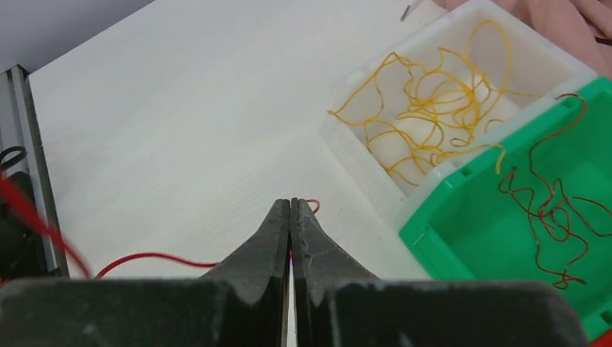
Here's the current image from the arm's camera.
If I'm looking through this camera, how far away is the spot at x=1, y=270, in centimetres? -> Its depth is about 39.9 cm.
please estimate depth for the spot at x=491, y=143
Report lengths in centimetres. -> 28.8 cm.
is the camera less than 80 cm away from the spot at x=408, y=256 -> yes
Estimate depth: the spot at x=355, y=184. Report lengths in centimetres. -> 38.4 cm from the camera.
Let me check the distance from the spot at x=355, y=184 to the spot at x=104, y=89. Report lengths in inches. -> I'd say 14.3 in.
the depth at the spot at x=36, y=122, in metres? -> Around 0.539 m.
